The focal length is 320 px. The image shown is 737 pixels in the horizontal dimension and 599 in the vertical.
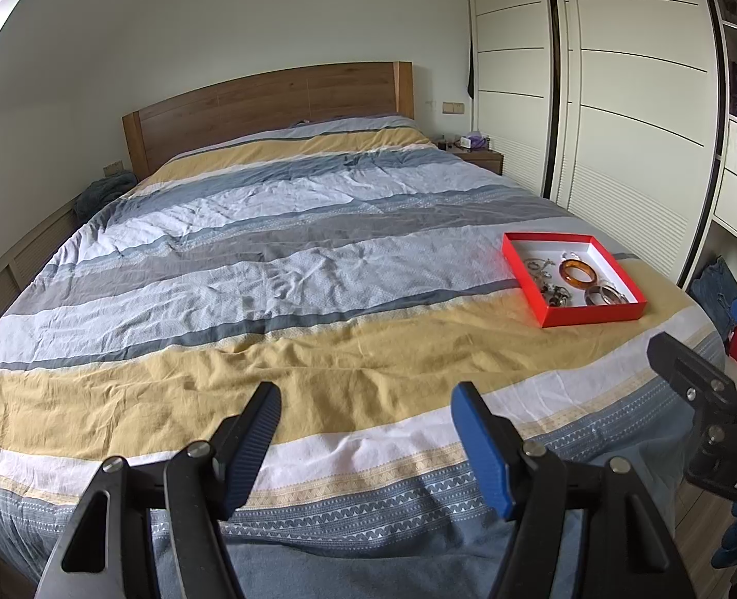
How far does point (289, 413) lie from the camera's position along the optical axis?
0.295 meters

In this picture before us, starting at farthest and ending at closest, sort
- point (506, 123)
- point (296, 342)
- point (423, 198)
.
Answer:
1. point (506, 123)
2. point (423, 198)
3. point (296, 342)

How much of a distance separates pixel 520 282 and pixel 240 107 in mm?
1824

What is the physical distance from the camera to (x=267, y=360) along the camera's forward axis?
0.357 meters

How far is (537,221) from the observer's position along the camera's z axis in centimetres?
63.7

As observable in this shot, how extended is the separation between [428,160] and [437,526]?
122.8cm

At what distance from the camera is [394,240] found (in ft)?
1.897

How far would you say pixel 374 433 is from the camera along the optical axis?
27.8cm

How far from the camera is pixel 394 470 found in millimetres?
240

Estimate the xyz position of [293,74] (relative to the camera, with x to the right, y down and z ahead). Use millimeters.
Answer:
(-439, -1325, 1488)

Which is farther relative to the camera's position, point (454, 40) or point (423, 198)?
point (454, 40)

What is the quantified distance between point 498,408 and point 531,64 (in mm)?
1836

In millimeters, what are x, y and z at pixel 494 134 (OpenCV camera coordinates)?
(833, -1092, 1776)

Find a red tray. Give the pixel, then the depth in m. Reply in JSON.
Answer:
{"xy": [592, 315], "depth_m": 0.366}

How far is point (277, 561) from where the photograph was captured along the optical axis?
16.9 centimetres

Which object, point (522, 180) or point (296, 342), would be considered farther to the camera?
point (522, 180)

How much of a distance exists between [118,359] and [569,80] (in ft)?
6.258

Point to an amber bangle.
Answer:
[578, 272]

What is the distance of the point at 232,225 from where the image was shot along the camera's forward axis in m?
0.715
